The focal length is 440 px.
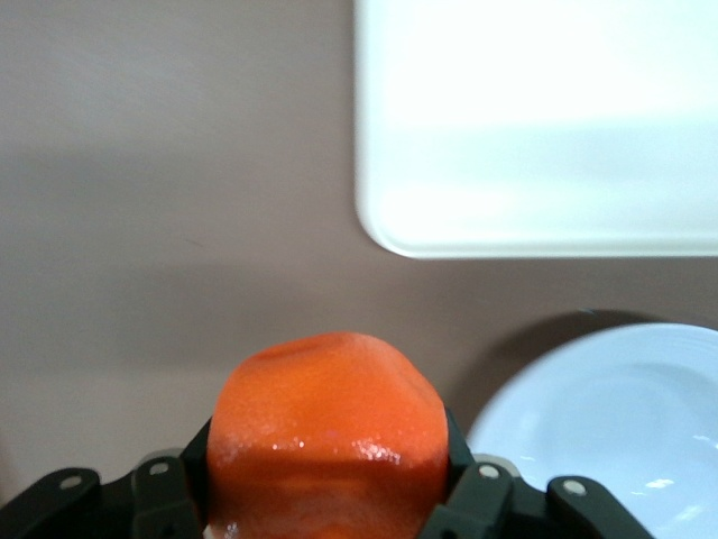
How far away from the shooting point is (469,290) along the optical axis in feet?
0.934

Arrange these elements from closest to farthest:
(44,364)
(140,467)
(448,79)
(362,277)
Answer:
(140,467)
(448,79)
(362,277)
(44,364)

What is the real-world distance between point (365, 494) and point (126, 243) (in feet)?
0.765

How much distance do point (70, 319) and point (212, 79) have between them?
188 mm

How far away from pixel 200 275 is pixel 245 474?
0.628ft

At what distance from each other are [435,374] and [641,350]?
0.428ft

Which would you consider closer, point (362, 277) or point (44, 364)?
point (362, 277)

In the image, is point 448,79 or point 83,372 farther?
point 83,372

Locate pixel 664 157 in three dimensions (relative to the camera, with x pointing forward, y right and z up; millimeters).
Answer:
(252, 177, 68)

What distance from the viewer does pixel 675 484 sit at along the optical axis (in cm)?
32.6

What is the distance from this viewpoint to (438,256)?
27.2 centimetres

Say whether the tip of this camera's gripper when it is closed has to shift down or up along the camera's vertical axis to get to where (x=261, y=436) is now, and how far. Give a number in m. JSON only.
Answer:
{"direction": "up", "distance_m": 0.019}

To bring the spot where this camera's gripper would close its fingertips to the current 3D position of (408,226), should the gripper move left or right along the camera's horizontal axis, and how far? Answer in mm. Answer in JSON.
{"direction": "right", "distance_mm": 39}

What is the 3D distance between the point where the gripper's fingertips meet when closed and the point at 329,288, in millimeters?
132

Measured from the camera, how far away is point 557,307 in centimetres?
28.9

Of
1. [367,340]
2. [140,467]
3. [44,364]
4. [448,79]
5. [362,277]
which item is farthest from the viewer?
[44,364]

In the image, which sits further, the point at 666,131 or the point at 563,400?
the point at 563,400

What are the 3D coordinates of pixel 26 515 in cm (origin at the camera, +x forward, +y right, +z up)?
(9.1, -7.1, -5.1)

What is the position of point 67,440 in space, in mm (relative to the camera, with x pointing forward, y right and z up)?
(328, -225, -127)

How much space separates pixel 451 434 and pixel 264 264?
0.180m

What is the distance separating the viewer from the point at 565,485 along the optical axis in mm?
104

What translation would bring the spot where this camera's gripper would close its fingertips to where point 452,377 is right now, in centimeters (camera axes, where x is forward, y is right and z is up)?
(14.4, 7.4, -1.1)

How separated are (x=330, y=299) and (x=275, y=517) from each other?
7.08 inches

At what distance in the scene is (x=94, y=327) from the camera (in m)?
0.295

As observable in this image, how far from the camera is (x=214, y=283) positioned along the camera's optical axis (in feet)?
0.930

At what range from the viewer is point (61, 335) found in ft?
0.974

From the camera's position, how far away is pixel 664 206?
10.30 inches
